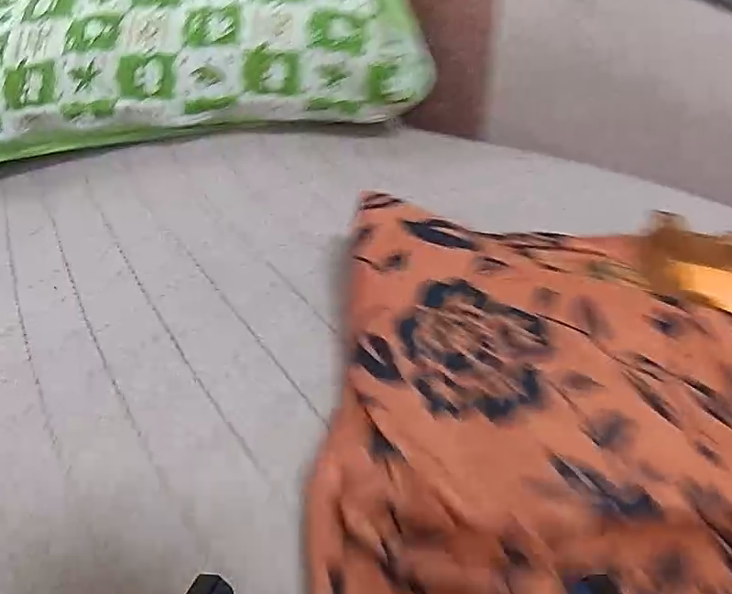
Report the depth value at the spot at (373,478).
6.9 inches
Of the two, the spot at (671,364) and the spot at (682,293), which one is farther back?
the spot at (682,293)
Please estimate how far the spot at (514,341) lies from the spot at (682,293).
5.4 inches
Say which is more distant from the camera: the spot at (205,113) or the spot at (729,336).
the spot at (205,113)
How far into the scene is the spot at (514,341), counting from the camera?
8.9 inches
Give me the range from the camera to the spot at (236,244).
12.8 inches
